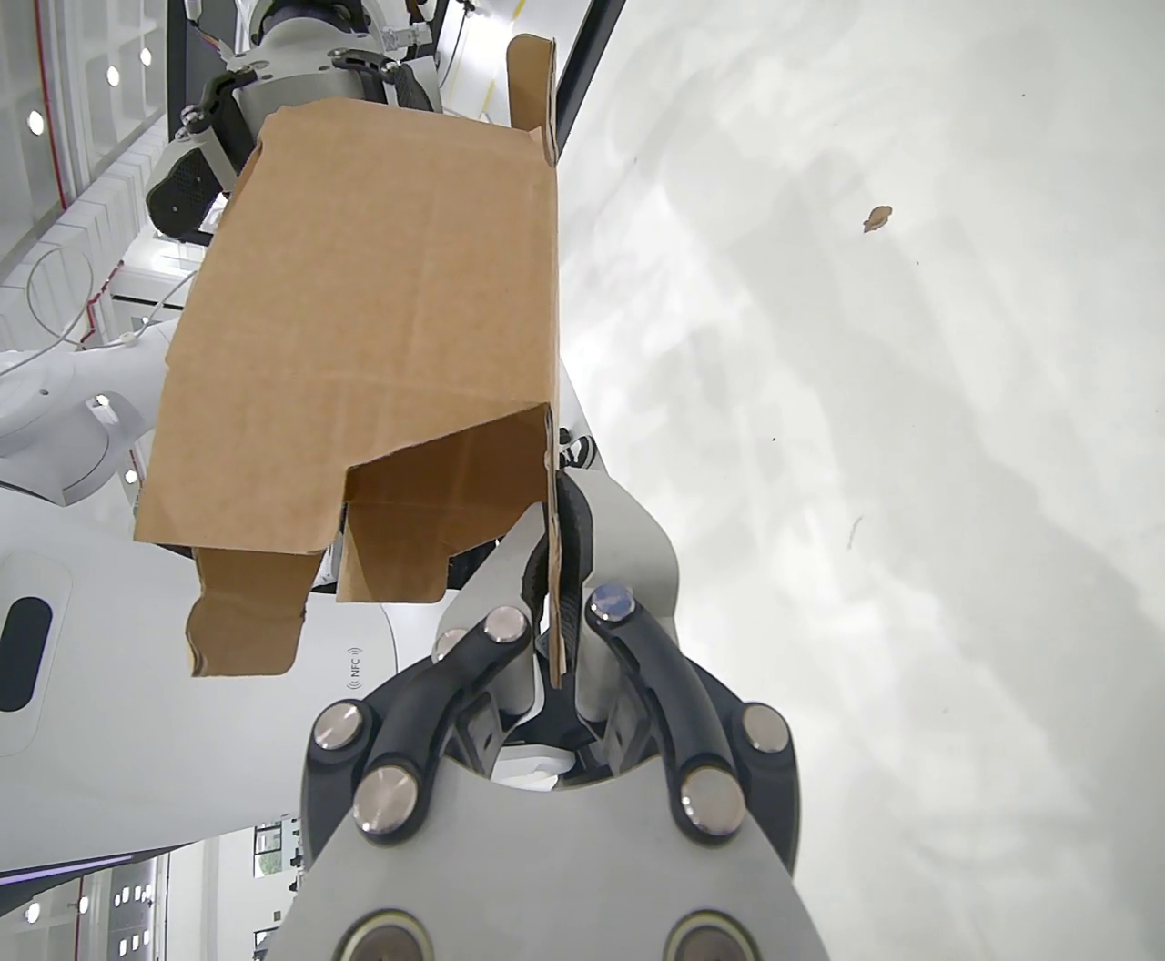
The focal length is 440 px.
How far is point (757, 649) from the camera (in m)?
0.255
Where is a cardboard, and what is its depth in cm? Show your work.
Location: (366, 345)
Opposite edges: (167, 355), (557, 355)
Size in the image = 557 - 167 = 390 px
Physical size: about 8.1 cm
Depth = focal length * physical size / size in the image = 440 * 8.1 / 390 = 9.1 cm
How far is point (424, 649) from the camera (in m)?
0.442
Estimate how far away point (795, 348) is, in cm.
24.3
